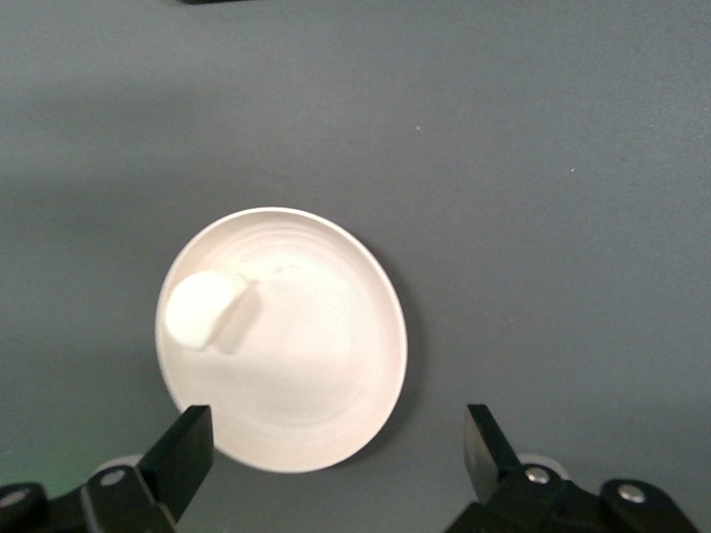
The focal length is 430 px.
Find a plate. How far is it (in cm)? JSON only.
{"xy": [300, 372], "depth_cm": 33.5}
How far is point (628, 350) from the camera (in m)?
0.286
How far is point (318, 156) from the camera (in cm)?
32.3
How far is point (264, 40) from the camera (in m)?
0.326
